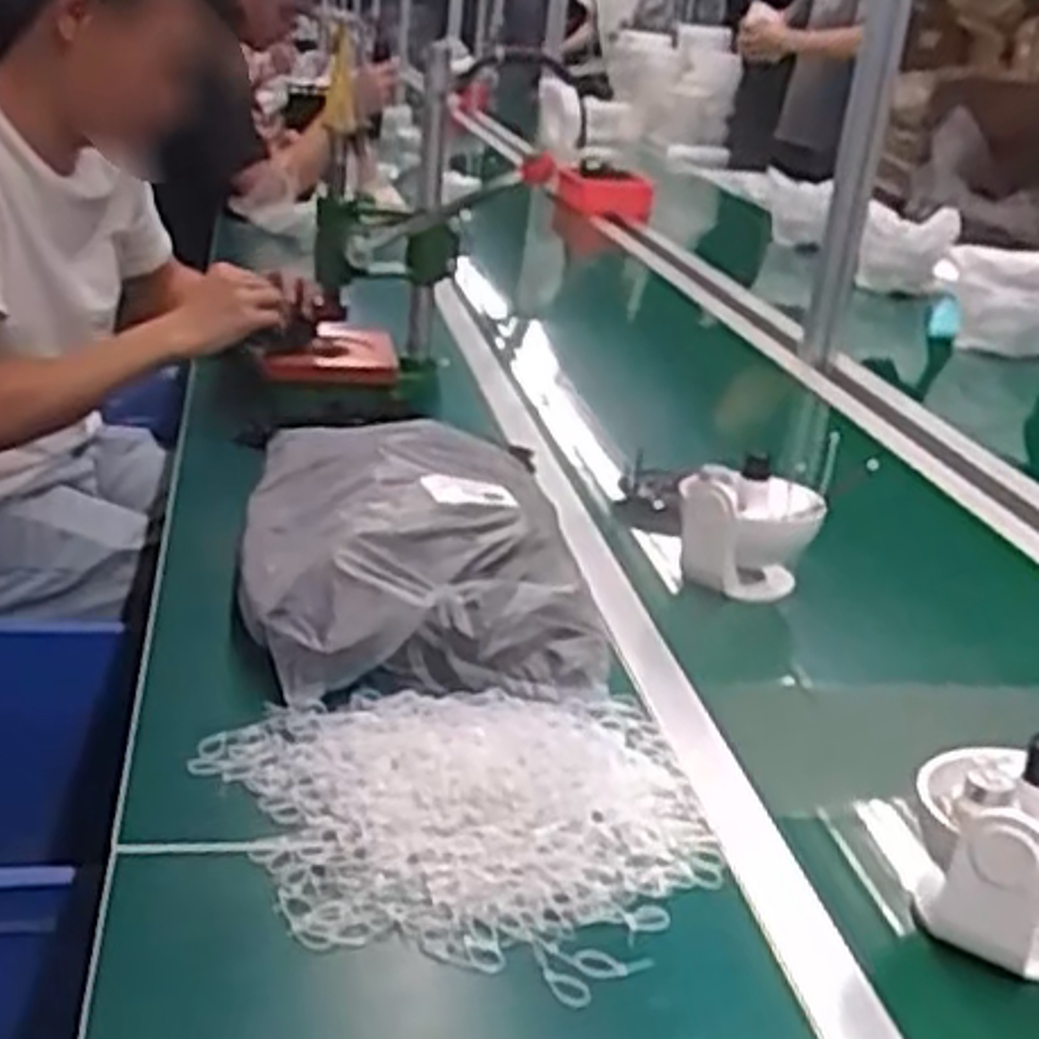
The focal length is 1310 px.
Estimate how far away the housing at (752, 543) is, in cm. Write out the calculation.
Edge pixels: (679, 514), (826, 514)
True size ≈ 12.5 cm
Size in the image = 826 - 679 = 147 px
Distance = focal length · true size / size in the image = 1310 · 12.5 / 147 = 111.4 cm
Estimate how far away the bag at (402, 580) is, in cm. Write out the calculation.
Edge pixels: (237, 603), (596, 606)
True size ≈ 27.9 cm
Size in the image = √((596 - 237)² + (606 - 603)²) = 359 px
Distance = focal length · true size / size in the image = 1310 · 27.9 / 359 = 101.8 cm
